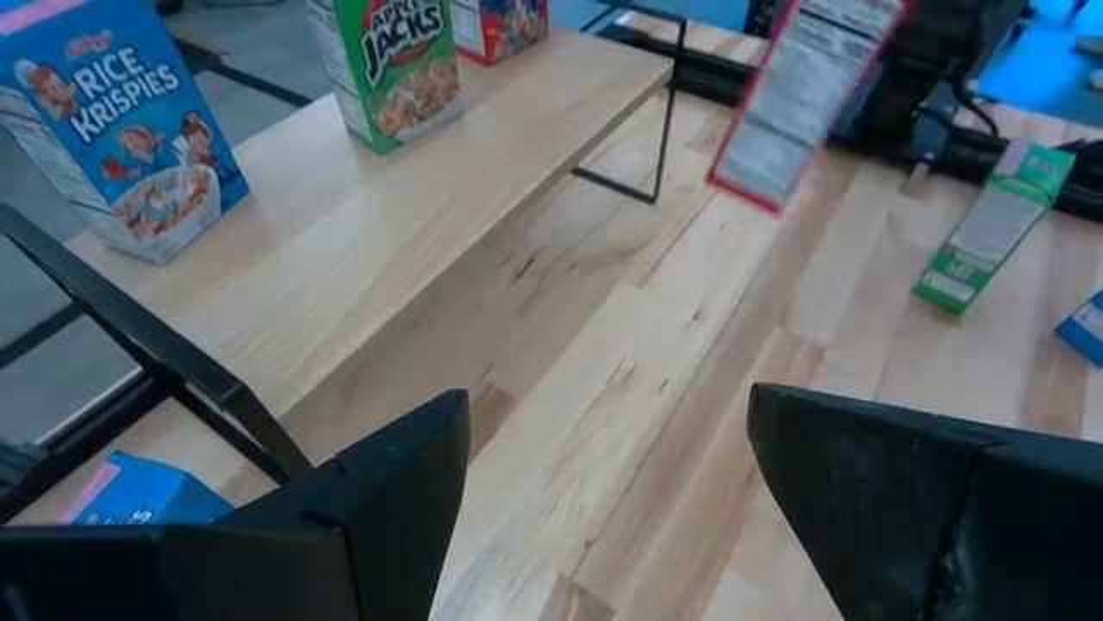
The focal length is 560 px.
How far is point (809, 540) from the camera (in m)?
0.09
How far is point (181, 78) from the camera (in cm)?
28.0
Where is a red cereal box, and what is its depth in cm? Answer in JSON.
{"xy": [500, 26], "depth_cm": 42.8}
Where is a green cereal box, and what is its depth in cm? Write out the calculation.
Position in the image: (1021, 192)
Edge pixels: (970, 208), (1019, 241)
Apparent size = √((1019 - 970)² + (241 - 208)²) = 59 px
Actual size ≈ 4.1 cm
Depth = focal length · actual size / apparent size = 560 · 4.1 / 59 = 38.9 cm
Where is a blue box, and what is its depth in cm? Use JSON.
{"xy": [105, 112], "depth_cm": 25.2}
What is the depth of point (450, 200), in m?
0.34
